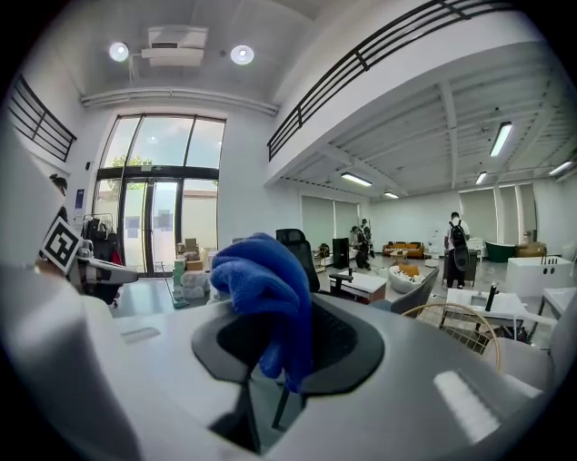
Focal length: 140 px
- Checking: how far is the cloth at <266, 279> from my camera right now, in meters?
- about 0.07 metres
- Distance of the spot at pixel <293, 181> from the lens, in meters?
- about 3.93 metres
- Quick one: the spot at pixel <352, 140> or the spot at pixel <347, 184>, which is farther out from the camera?
- the spot at pixel <347, 184>
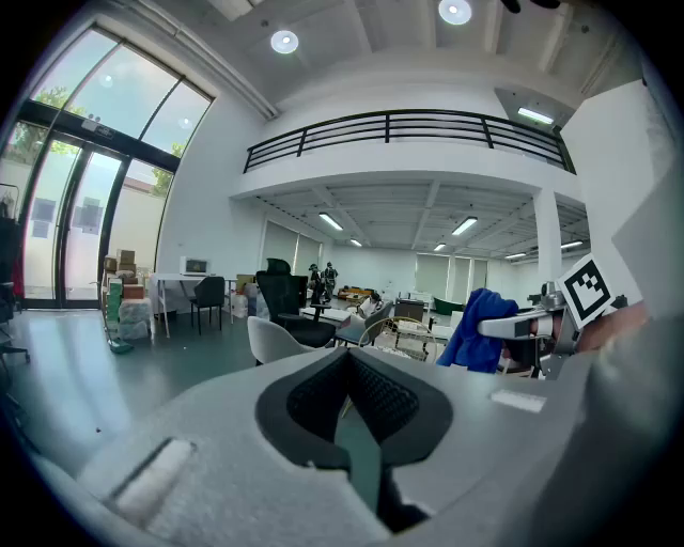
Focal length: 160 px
- Checking: how far is the grey shell chair at <280, 341> from my camera right now, in meters?
- about 0.67 metres
- Distance of the cloth at <471, 326> from the lens, in meters?
- about 0.19 metres
- Quick one: the spot at pixel <325, 217> or the spot at pixel <213, 319>, which is farther out from the camera?
- the spot at pixel <325, 217>
